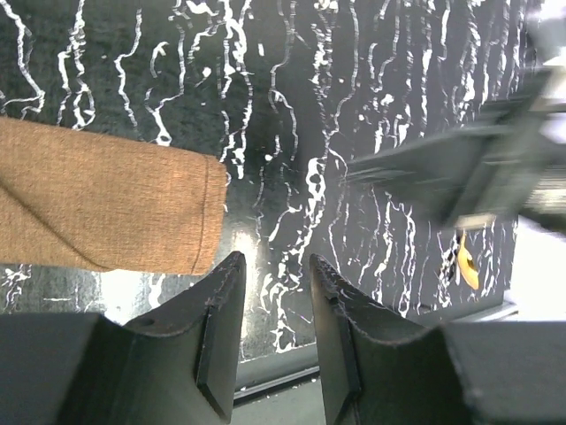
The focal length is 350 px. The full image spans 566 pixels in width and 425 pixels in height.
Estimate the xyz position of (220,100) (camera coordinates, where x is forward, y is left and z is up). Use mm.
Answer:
(288, 53, 96)

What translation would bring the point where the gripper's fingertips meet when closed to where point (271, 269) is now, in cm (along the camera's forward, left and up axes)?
(18.9, 1.1, -3.3)

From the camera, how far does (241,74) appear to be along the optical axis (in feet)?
0.975

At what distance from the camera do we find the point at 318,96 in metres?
0.351

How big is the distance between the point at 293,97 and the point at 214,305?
0.924 feet

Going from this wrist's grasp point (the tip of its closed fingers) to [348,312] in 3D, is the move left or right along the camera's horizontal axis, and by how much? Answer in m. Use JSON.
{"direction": "right", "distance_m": 0.017}

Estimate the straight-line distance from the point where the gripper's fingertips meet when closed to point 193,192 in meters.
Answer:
0.121

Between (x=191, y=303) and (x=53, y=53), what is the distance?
0.717ft

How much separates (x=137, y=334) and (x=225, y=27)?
29.8 cm

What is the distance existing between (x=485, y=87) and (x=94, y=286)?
62.1 centimetres

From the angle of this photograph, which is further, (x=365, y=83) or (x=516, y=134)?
(x=365, y=83)

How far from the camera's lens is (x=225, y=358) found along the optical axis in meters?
0.101

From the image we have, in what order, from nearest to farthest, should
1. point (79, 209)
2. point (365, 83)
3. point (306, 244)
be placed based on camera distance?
point (79, 209) < point (306, 244) < point (365, 83)

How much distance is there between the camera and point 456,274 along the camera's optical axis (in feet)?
1.866

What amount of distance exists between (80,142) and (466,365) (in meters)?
0.233

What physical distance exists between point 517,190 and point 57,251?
0.933 feet

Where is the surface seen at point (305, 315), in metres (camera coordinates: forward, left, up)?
(0.372, -0.023, -0.108)

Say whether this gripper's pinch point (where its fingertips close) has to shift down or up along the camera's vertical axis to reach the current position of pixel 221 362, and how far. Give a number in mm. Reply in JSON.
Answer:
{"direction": "down", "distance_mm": 22}

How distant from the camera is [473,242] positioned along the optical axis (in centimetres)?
59.2

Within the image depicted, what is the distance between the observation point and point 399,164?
0.212 meters

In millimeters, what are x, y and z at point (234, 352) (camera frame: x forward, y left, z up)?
(123, 18, -49)

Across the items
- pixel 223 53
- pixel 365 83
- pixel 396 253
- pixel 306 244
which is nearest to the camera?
pixel 223 53

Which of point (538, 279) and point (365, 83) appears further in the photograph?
point (538, 279)

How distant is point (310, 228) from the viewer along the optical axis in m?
0.363

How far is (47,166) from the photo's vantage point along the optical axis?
0.649ft

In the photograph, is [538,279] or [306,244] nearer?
[306,244]

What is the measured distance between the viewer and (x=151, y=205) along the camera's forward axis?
0.764ft
